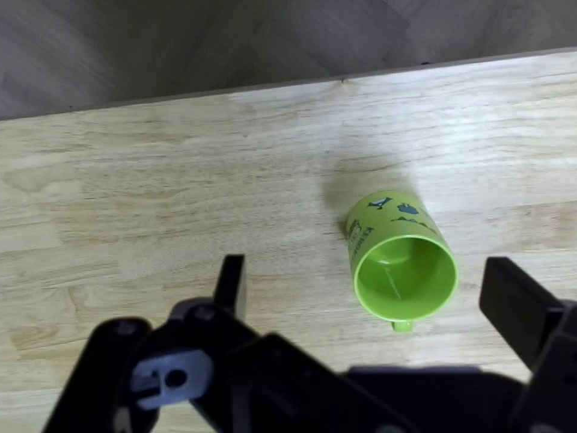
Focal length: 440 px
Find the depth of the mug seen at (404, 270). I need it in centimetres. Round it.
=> 44 centimetres.
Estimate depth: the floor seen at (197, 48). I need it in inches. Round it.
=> 41 inches.
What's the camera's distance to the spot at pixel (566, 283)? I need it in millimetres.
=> 466 millimetres.
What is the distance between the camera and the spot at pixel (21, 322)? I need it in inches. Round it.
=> 20 inches.
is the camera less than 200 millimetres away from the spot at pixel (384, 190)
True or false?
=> False.
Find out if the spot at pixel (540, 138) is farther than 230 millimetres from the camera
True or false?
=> True.
